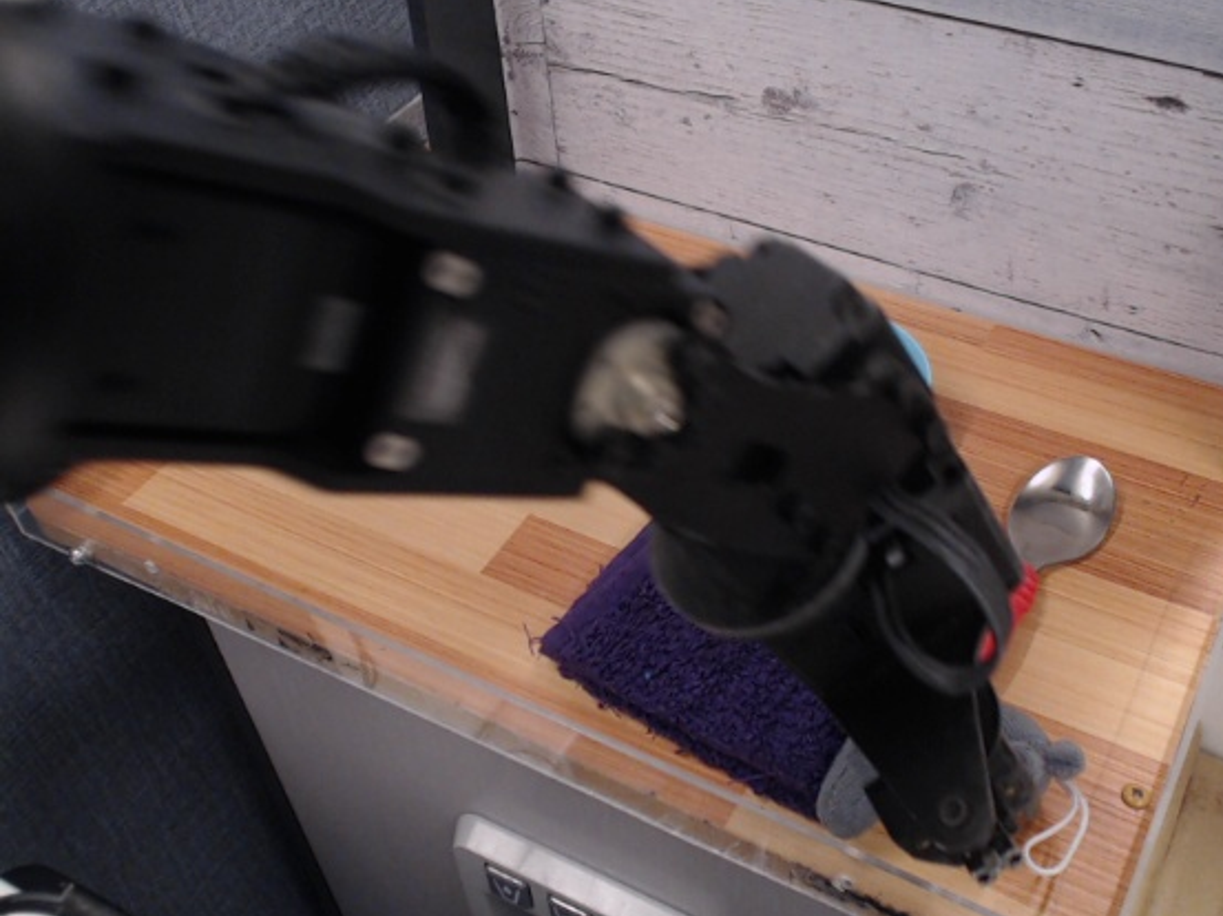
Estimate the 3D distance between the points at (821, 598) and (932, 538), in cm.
2.4
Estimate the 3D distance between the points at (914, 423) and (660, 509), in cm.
4.7
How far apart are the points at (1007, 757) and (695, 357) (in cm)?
12.7
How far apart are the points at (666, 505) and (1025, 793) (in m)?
0.116
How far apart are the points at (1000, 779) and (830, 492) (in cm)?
8.5
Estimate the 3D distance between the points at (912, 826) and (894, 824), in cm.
0.4
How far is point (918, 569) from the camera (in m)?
0.237
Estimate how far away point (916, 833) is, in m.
0.256
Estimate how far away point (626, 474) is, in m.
0.172
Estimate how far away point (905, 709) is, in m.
0.254
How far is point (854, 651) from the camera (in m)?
0.249
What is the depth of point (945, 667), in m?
0.254
